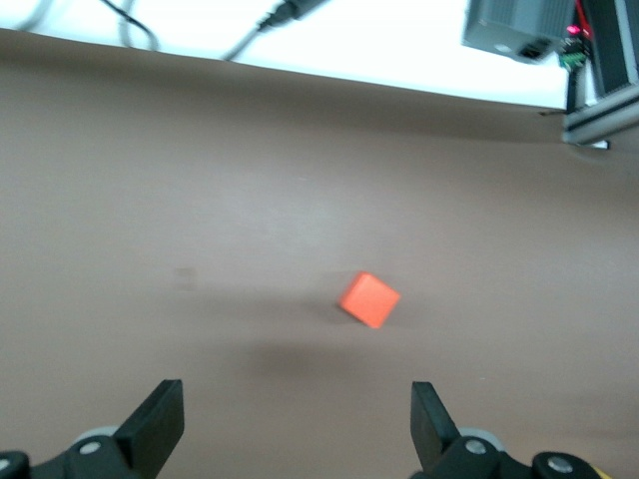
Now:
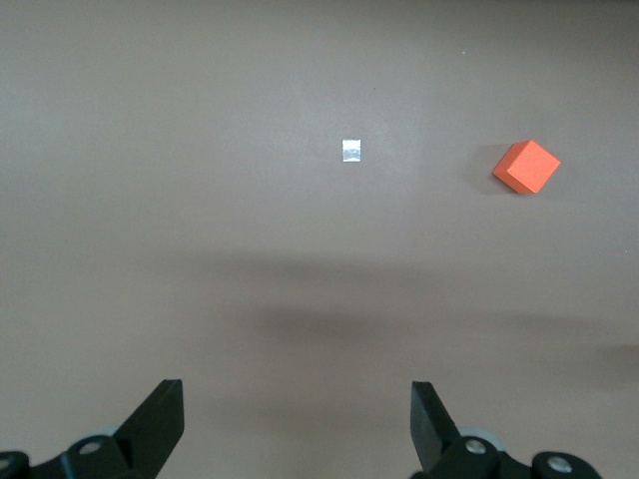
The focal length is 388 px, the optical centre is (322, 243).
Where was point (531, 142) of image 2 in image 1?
[370, 274]
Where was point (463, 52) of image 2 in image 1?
[302, 178]
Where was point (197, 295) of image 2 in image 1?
out of view
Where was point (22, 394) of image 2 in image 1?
out of view
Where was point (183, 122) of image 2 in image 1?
out of view
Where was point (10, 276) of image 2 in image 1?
out of view
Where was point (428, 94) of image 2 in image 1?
[267, 219]
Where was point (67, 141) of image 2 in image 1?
out of view
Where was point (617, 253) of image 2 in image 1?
[469, 382]
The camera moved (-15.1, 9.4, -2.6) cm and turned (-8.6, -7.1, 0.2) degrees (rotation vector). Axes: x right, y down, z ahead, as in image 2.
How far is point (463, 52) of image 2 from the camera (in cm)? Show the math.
Match in image 1: (302, 178)
Lens distortion: small
With the camera's turn undone = (302, 178) rotated by (8.6, 7.1, -0.2) degrees = (350, 116)
Parallax in x = 350 - 463 = -113 px
Pixels from centre = 350 - 322 = 28 px
Depth = (focal length * move right - pixels from centre * move ahead) / parallax = (388 * (-15.1) - 28 * (-2.6)) / (-113) = (-5858.8 - (-72.8)) / (-113) = -5786 / (-113) = 51.2 cm
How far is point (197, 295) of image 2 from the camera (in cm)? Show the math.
Match in image 1: out of view, so can't triangulate
Depth: about 56.7 cm
